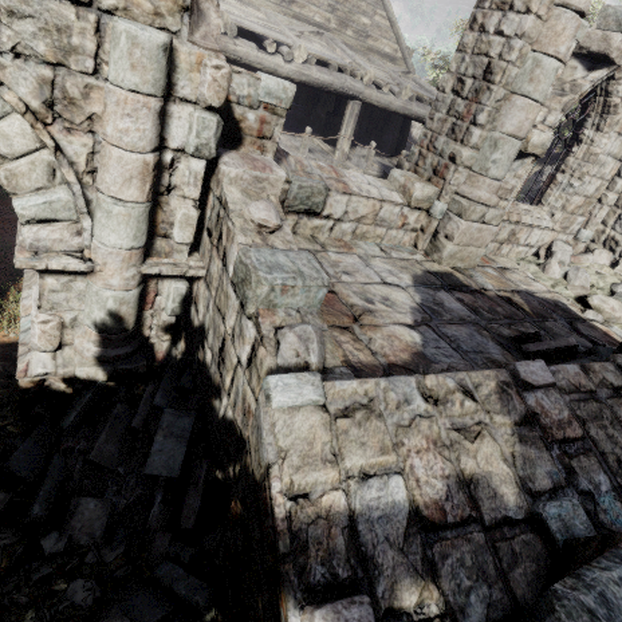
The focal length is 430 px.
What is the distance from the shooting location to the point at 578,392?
292 cm

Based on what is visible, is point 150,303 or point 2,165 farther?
point 150,303

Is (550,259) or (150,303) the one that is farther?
(550,259)

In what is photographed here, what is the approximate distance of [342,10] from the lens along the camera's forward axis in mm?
13225

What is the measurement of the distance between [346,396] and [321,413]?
199mm

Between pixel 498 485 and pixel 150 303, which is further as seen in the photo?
pixel 150 303

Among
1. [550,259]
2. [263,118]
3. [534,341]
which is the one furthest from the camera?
[550,259]

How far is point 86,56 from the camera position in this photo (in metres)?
3.64

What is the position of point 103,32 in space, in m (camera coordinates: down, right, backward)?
(-2.34, -1.73, -3.59)

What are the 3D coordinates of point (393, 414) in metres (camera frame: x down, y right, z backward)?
(0.60, 0.48, -2.49)

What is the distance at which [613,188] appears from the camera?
32.6 feet

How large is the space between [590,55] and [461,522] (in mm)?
9336

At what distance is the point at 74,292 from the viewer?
483 cm

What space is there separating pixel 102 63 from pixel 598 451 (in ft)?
15.8

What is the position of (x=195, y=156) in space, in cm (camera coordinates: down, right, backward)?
(-162, -121, -447)

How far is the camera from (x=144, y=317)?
540 centimetres

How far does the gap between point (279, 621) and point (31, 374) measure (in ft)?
14.0

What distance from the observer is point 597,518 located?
234cm

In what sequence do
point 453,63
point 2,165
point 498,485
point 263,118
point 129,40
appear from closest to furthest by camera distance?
point 498,485
point 129,40
point 2,165
point 263,118
point 453,63

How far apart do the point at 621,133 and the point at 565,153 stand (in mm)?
1115

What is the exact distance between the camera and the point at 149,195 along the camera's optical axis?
14.3ft

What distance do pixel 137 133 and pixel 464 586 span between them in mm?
4160

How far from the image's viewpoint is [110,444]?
4721mm
